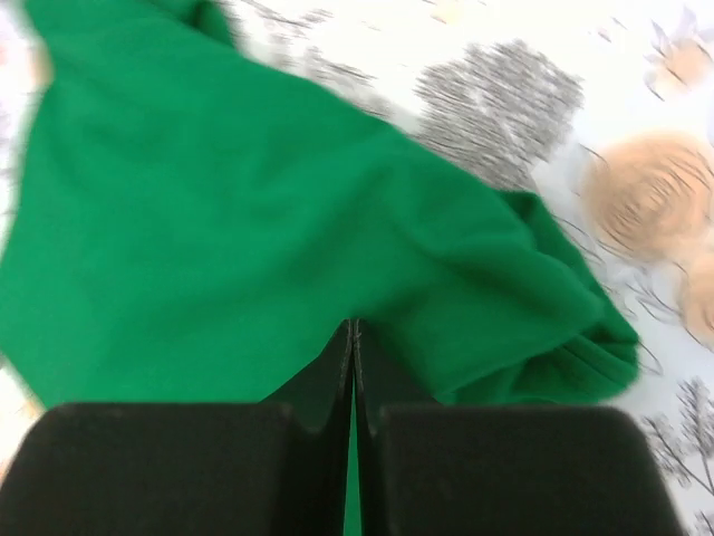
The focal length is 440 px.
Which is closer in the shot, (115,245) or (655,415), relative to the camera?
(655,415)

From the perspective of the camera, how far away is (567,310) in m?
0.124

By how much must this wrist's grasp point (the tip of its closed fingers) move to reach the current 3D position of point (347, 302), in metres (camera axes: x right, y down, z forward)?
(-0.002, -0.009, 0.005)

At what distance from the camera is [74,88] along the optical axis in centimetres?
19.7

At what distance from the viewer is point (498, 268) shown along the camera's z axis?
0.422 feet

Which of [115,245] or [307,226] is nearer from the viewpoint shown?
[307,226]

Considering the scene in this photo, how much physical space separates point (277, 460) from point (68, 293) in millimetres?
216

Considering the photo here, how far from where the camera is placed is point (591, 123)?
14.7 cm

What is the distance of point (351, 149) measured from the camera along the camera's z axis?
0.154 metres

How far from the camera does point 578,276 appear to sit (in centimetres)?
14.3

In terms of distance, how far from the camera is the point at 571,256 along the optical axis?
0.471 ft

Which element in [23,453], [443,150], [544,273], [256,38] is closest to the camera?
[23,453]

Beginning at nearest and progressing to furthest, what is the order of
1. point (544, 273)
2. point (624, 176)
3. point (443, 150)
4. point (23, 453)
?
1. point (23, 453)
2. point (544, 273)
3. point (624, 176)
4. point (443, 150)

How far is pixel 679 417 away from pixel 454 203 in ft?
0.337

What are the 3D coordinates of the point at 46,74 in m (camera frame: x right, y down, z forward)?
(-0.173, -0.110, 0.241)

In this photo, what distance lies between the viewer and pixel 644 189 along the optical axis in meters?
0.143

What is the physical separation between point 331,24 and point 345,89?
0.028m

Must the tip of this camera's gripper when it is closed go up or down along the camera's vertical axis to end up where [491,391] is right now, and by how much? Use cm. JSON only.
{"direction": "down", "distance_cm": 1.9}

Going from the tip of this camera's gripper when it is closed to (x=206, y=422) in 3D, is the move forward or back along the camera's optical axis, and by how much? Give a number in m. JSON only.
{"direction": "back", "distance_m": 0.116}

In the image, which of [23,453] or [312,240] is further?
[312,240]

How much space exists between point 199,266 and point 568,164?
14.3 cm

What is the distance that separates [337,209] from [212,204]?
0.186 ft

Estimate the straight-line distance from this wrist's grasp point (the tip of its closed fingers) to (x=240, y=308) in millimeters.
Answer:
49

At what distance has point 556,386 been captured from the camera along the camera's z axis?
14.3 cm

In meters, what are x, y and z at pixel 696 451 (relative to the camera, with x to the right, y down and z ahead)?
(0.111, 0.059, 0.142)

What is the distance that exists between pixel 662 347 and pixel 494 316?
61 millimetres

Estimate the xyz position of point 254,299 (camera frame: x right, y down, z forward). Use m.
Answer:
(-0.039, 0.010, 0.167)
